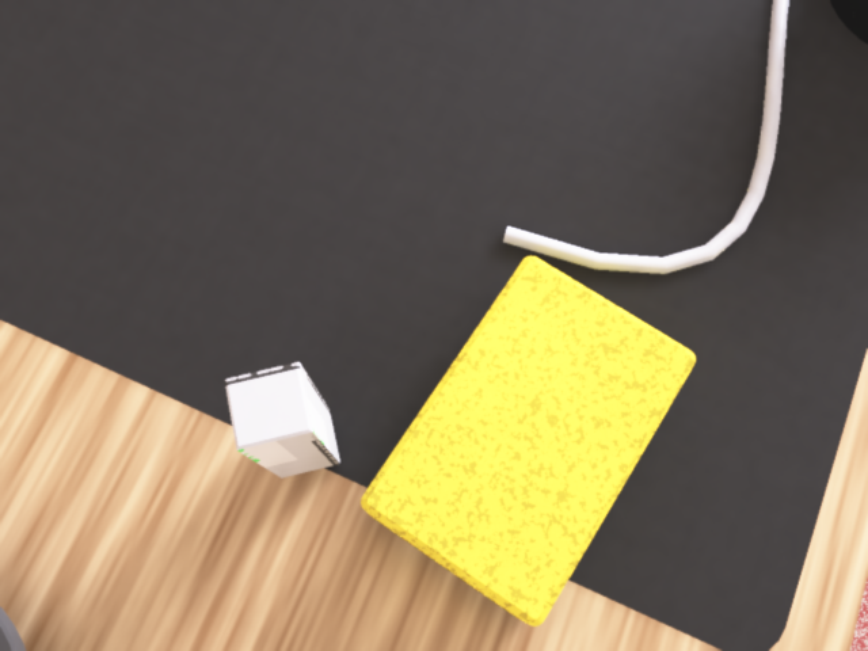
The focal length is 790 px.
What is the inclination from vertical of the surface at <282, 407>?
~90°.
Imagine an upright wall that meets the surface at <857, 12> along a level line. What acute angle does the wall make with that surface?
~0°.
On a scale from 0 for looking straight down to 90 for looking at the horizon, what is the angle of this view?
~17°.
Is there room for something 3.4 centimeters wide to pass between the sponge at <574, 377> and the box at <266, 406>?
No.
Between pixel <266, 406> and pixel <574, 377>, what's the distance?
~8.9 centimeters.
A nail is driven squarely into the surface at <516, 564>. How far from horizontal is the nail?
~90°.
